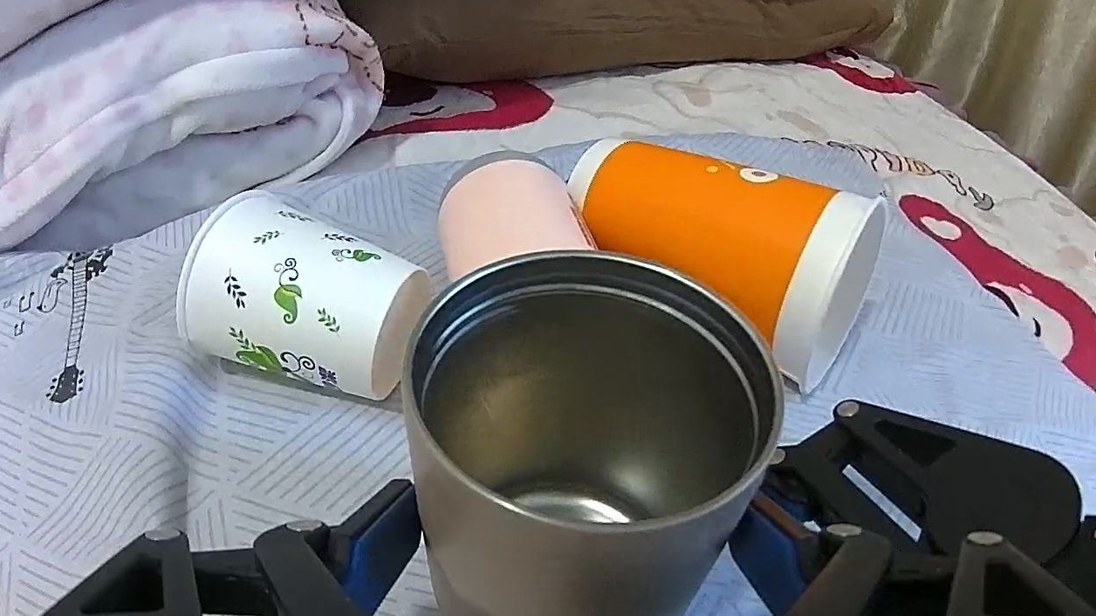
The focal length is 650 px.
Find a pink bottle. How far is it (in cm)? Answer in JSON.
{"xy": [510, 221], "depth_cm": 24.4}
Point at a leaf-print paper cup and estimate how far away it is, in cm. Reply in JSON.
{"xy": [300, 299], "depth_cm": 20.9}
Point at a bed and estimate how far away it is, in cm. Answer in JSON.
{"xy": [82, 461], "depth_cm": 19.4}
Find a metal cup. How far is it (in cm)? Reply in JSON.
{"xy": [592, 452], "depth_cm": 15.6}
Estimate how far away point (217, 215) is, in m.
0.214
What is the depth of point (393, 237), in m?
0.310
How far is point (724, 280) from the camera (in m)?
0.254
